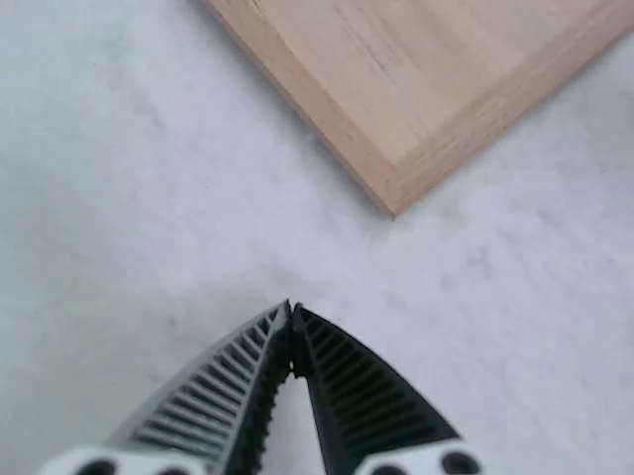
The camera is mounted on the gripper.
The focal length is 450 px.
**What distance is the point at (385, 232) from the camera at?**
0.144 m

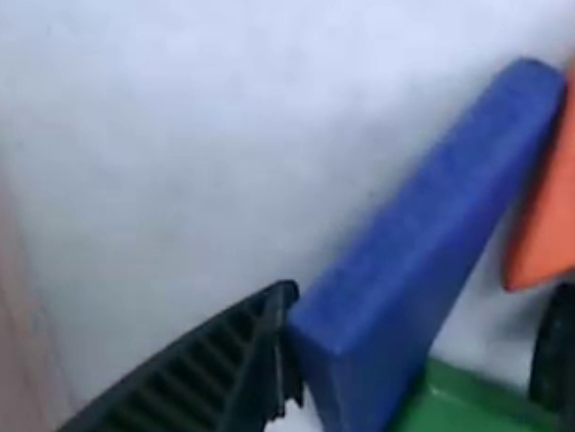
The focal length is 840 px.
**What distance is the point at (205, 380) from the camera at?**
0.106 m

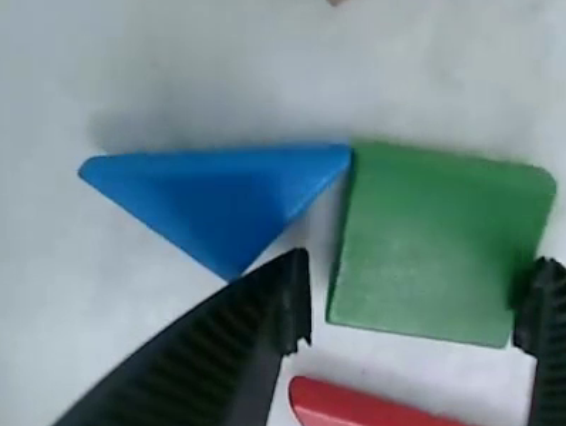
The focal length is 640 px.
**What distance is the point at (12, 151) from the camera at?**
0.124 m

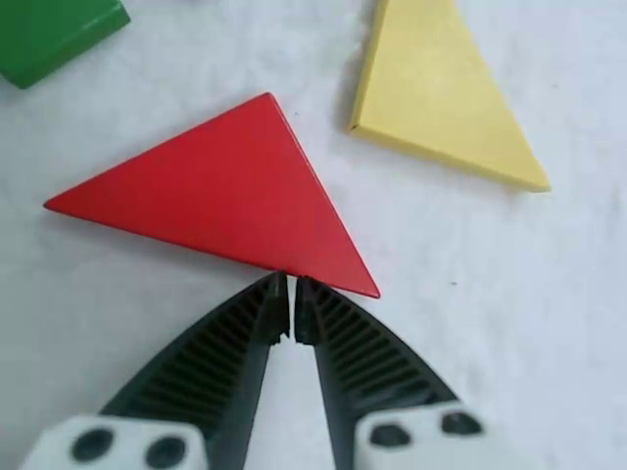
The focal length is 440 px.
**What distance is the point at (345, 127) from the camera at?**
0.143 m

